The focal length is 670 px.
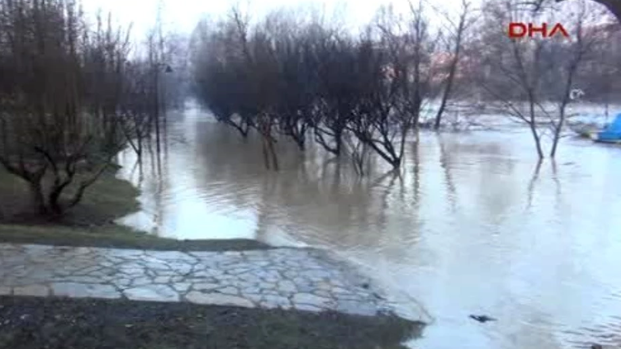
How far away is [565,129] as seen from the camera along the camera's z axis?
4151 centimetres

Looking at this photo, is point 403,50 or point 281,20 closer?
point 403,50

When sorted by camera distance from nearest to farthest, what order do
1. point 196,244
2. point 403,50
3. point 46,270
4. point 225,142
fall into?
1. point 46,270
2. point 196,244
3. point 403,50
4. point 225,142

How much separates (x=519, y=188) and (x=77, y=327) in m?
14.3

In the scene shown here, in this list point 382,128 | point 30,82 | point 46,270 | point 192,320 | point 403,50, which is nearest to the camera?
point 192,320

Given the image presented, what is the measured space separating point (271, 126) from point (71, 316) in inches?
757

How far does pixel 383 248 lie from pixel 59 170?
6.09 meters

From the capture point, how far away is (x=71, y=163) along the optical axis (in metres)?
11.2

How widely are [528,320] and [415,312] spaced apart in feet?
3.81

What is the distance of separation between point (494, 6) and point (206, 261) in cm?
2710

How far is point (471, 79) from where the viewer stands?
1789 inches

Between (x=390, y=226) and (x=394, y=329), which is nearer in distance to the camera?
(x=394, y=329)

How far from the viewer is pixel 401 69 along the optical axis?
868 inches

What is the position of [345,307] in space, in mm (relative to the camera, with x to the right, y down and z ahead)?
(325, 1237, 6241)

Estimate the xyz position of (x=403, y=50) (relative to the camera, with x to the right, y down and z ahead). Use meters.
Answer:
(3.60, -4.79, 26.03)

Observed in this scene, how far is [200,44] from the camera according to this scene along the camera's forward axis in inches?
2149

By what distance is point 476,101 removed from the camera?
165 ft

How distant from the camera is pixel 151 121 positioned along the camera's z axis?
27.9m

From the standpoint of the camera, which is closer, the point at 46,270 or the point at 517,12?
the point at 46,270

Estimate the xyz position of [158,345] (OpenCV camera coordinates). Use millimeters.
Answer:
(-1045, 1180, 4558)

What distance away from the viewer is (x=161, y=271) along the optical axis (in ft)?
22.6

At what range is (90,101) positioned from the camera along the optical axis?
12.3m

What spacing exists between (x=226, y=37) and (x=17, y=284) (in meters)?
32.6
